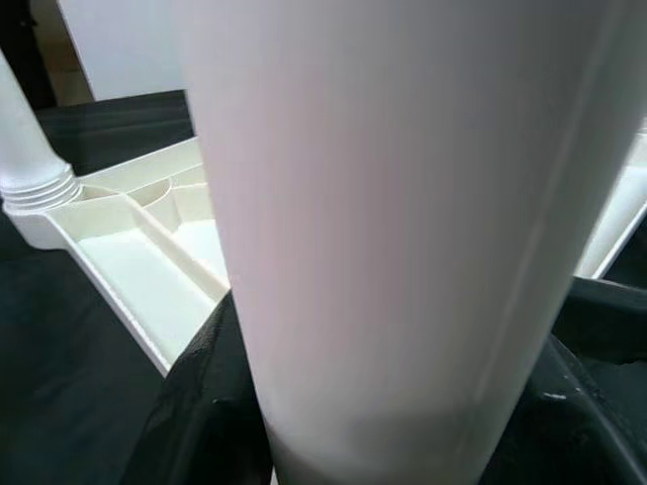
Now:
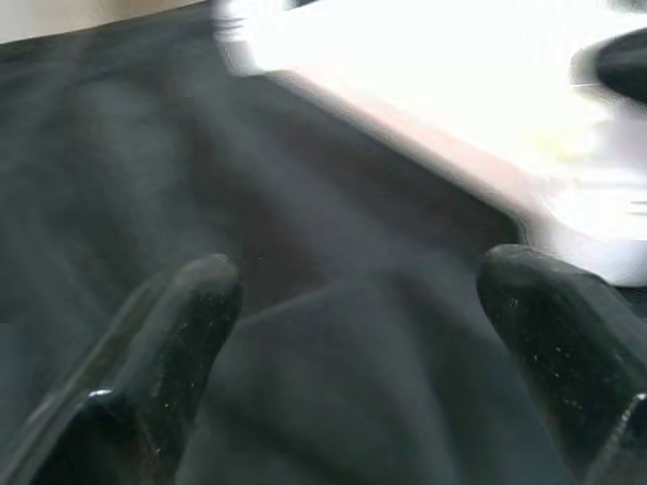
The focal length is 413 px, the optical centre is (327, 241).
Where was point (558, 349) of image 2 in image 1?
on the gripper
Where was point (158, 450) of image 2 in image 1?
on the gripper
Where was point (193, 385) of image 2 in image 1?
on the gripper
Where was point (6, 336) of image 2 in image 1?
out of view
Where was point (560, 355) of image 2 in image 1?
on the gripper
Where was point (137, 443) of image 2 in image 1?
on the gripper
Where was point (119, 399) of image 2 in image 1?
on the gripper
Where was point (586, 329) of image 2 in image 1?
on the gripper
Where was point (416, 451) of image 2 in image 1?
out of view
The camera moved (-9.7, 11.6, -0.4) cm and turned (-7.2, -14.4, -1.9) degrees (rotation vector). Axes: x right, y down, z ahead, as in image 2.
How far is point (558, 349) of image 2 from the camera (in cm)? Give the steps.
Same point in image 1: it moves with the camera, so can't triangulate
Estimated depth ≈ 7.1 cm
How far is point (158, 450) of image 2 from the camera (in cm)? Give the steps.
Same point in image 1: it moves with the camera, so can't triangulate
Estimated depth ≈ 6.2 cm
